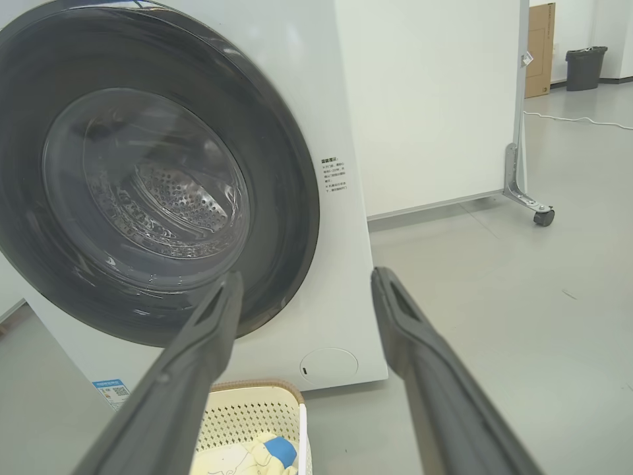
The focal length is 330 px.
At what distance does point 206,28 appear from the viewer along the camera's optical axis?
321 mm

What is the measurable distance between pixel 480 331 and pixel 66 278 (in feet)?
2.562

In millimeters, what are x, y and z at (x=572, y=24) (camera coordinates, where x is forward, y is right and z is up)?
(2704, 2154, 1790)

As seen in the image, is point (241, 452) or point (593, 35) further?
point (593, 35)

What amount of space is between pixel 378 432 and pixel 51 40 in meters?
0.708

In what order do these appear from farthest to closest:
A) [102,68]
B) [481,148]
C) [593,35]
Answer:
[593,35]
[481,148]
[102,68]

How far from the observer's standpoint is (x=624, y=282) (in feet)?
2.449

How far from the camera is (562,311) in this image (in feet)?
2.344

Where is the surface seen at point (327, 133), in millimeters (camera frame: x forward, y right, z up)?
(404, 13, 128)

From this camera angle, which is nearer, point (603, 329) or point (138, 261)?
point (138, 261)

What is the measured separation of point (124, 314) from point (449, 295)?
71.9 centimetres

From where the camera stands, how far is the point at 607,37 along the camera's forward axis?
2.580 metres

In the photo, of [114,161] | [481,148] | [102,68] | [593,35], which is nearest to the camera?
[102,68]

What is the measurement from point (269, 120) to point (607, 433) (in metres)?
0.668

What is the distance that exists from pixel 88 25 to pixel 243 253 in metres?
0.318

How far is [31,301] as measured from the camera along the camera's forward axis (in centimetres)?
51.9

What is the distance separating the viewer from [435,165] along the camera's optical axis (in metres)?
1.090

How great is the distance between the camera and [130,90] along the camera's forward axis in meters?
0.381

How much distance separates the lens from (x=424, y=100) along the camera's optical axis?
3.261 feet

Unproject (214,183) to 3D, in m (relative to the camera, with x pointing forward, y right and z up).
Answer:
(0.456, -0.144, 0.076)

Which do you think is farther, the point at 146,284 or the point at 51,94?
the point at 146,284

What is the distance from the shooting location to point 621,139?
146.4 cm

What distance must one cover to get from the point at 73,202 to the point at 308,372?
0.473 m
